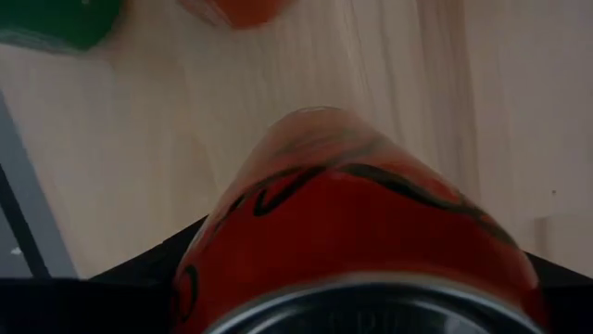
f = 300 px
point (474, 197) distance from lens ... 0.205 m
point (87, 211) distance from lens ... 0.173 m
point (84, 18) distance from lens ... 0.130 m
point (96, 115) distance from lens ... 0.161 m
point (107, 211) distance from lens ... 0.172 m
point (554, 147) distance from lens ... 0.196 m
